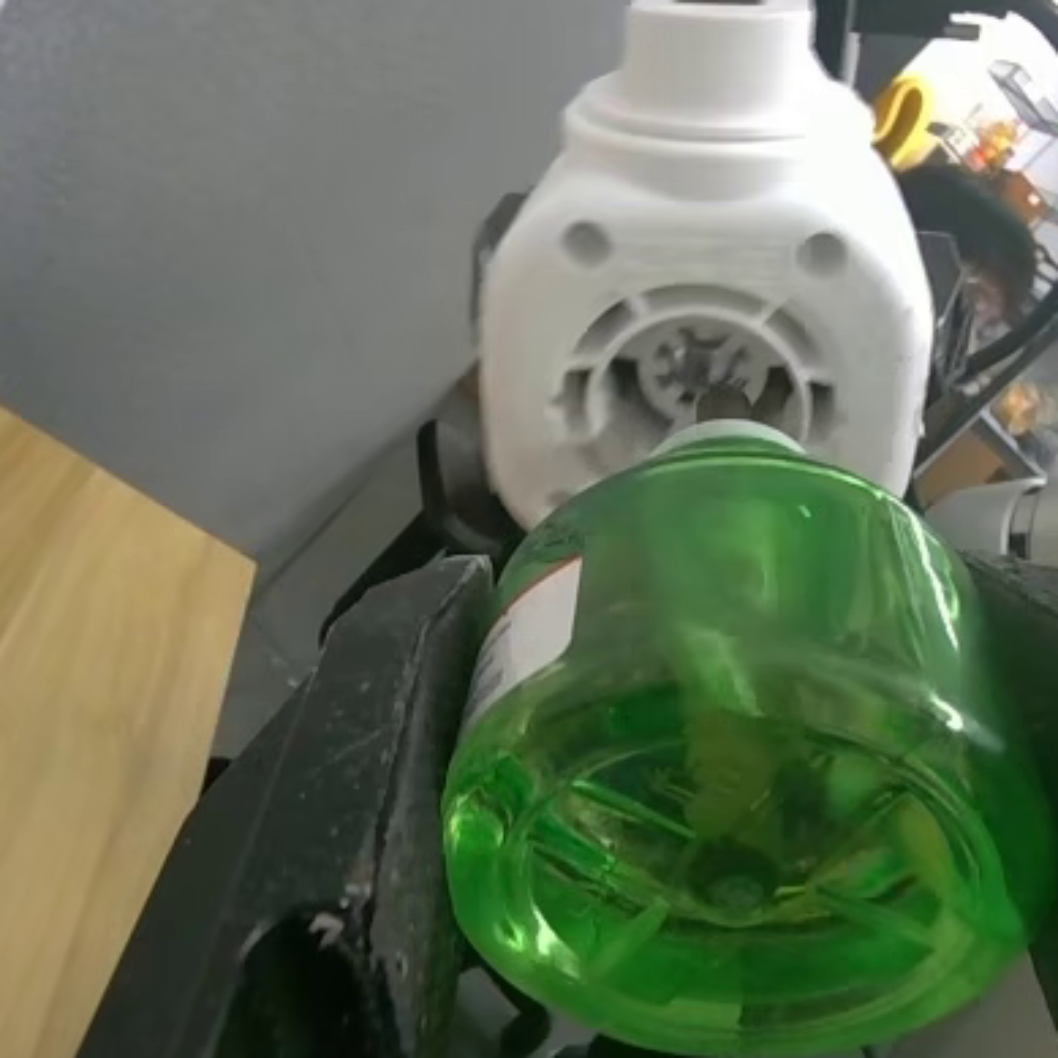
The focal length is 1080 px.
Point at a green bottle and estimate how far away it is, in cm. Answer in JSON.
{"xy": [749, 817], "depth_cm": 7.6}
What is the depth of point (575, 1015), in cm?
8.5
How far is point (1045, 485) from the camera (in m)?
0.358
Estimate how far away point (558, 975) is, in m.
0.082
